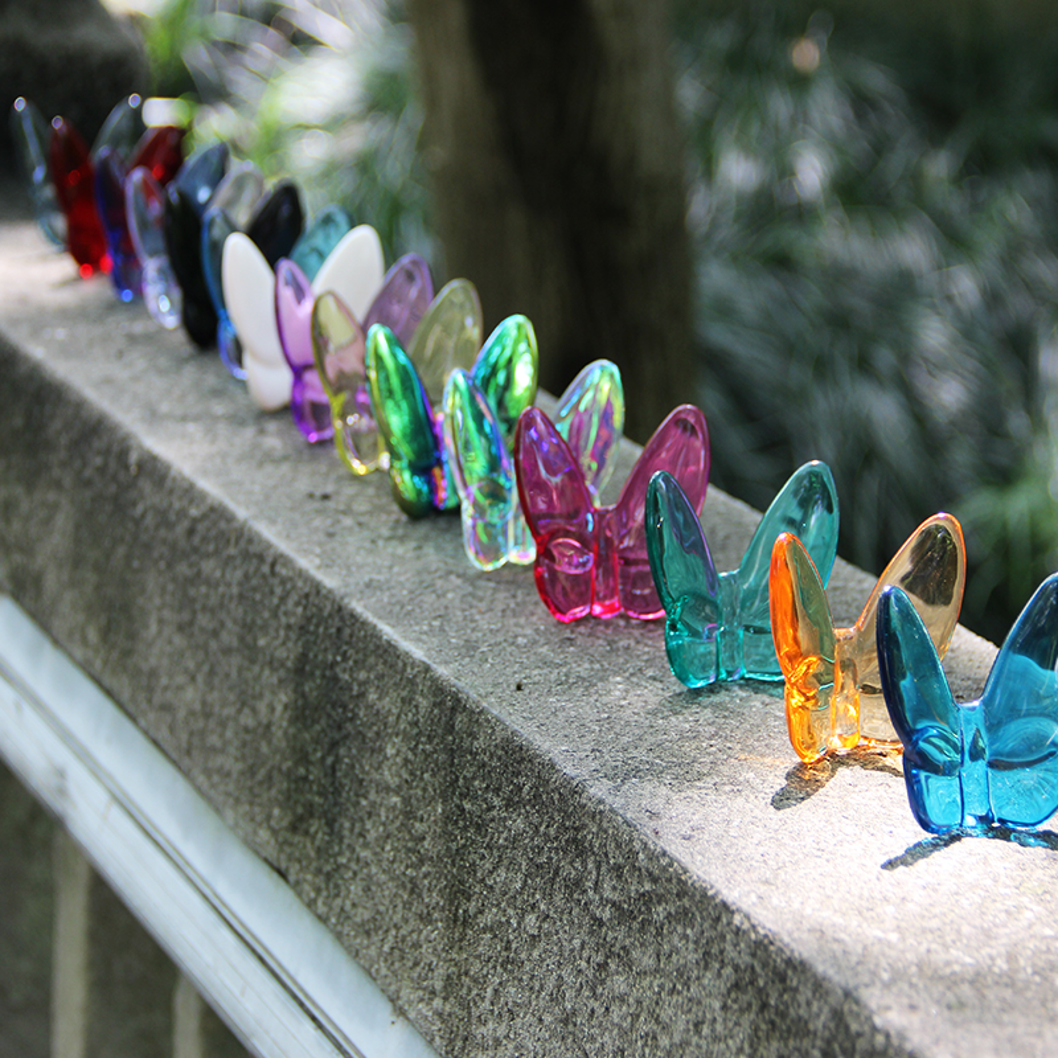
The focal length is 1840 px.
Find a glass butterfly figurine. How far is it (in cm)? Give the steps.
Position in the image: (851, 652)
Edges: (790, 739), (943, 515)
Size in pixels = sqrt((943 - 790)^2 + (739 - 515)^2) = 271 px
Real size: about 7.1 cm
Depth = focal length * real size / size in pixels = 1840 * 7.1 / 271 = 48.2 cm
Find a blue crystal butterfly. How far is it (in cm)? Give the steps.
Position in the image: (741, 594)
Edges: (672, 668), (815, 462)
Size in pixels = sqrt((815 - 672)^2 + (668 - 462)^2) = 251 px
Real size: about 6.9 cm
Depth = focal length * real size / size in pixels = 1840 * 6.9 / 251 = 50.6 cm
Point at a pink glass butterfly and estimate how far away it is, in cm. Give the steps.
Position in the image: (591, 532)
Edges: (552, 611), (681, 405)
Size in pixels = sqrt((681 - 552)^2 + (611 - 405)^2) = 243 px
Real size: about 7.1 cm
Depth = focal length * real size / size in pixels = 1840 * 7.1 / 243 = 53.8 cm
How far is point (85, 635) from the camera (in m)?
0.675
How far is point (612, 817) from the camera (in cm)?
44.5
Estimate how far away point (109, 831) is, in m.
0.668
